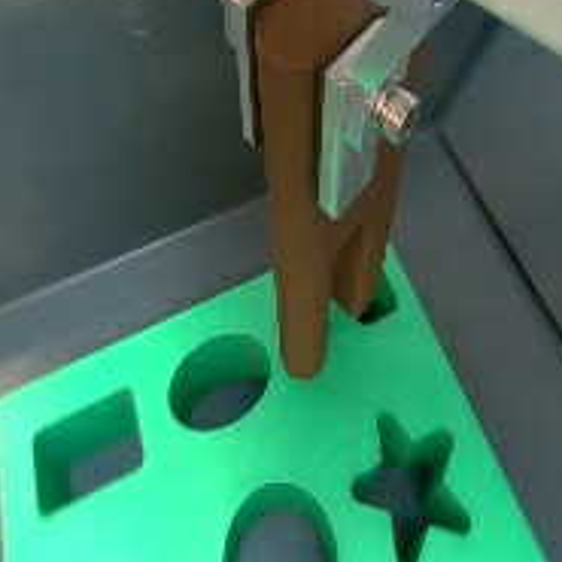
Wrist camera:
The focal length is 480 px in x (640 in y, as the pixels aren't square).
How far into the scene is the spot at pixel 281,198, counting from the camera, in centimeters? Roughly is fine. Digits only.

15

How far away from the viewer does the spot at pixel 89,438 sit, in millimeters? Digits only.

273

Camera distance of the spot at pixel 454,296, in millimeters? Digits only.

332

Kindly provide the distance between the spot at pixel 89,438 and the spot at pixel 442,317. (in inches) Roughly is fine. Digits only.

9

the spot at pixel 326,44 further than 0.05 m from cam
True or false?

True

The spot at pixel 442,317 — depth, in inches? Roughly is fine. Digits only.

13

